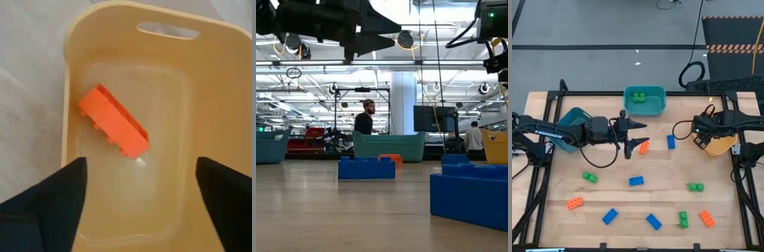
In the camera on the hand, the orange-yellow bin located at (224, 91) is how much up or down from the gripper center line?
18 millimeters up.

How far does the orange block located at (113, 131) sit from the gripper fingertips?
66 millimeters.

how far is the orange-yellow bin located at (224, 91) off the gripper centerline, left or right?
74 millimeters to the right.

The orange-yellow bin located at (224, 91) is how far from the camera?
185 millimeters.

